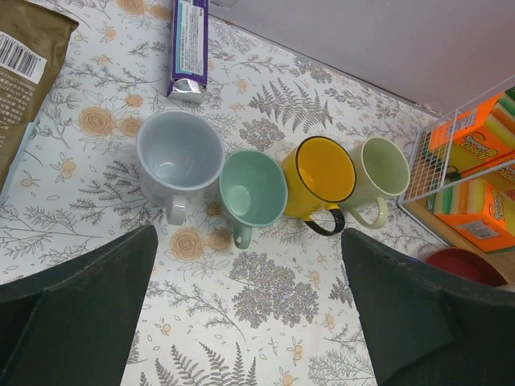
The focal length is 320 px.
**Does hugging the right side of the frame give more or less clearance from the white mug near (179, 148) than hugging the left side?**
more

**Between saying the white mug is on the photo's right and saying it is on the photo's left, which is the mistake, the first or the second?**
the first

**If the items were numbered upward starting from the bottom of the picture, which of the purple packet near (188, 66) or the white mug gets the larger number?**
the purple packet

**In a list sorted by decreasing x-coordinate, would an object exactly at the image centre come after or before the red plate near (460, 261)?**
after

